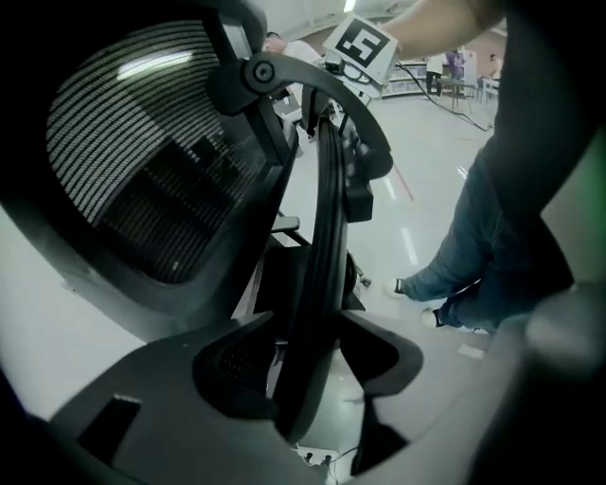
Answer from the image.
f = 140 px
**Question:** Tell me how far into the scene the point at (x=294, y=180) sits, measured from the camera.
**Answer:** 2.165 meters

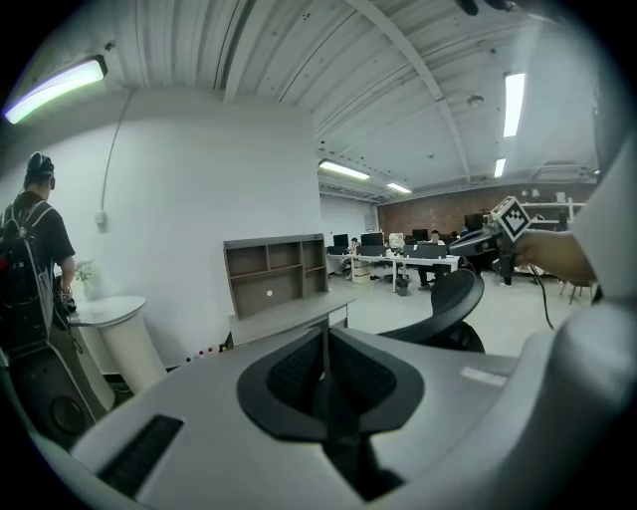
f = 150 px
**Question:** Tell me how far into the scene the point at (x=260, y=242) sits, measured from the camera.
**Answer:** 1.196 meters

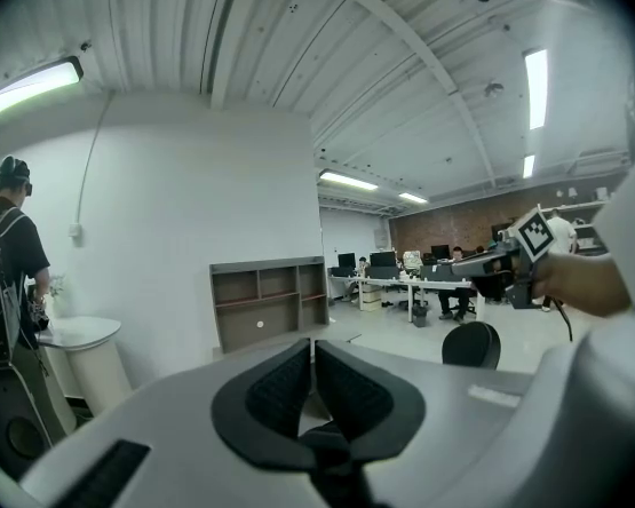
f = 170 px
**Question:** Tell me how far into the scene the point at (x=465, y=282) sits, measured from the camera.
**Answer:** 2.113 meters

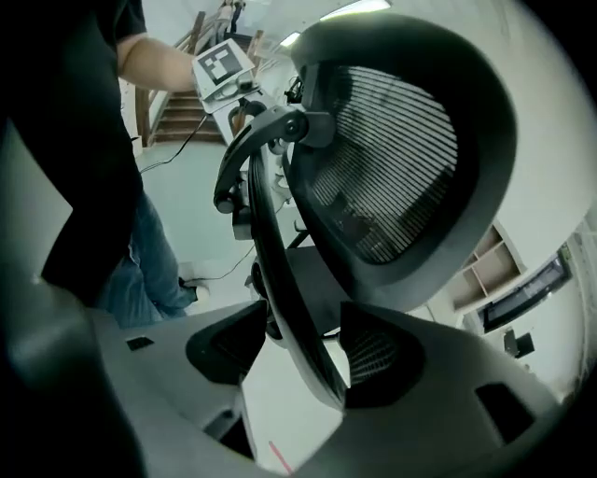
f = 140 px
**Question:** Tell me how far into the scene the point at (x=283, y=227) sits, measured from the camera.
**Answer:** 1.308 meters

